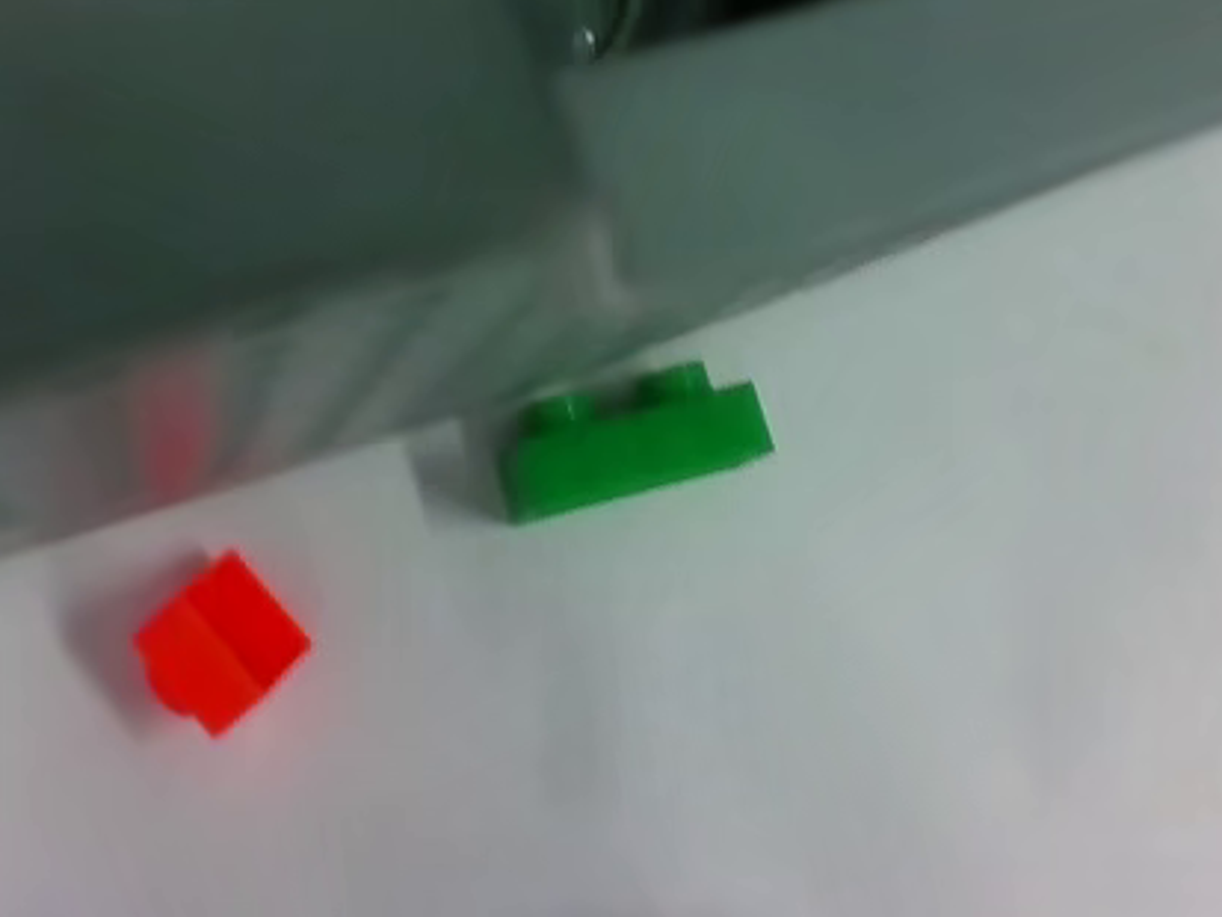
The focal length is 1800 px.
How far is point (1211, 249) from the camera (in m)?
0.253
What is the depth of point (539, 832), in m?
0.224
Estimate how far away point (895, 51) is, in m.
0.078
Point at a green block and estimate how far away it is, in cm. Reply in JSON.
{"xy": [682, 430], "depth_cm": 22.4}
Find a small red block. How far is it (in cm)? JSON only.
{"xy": [223, 643], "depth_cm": 21.2}
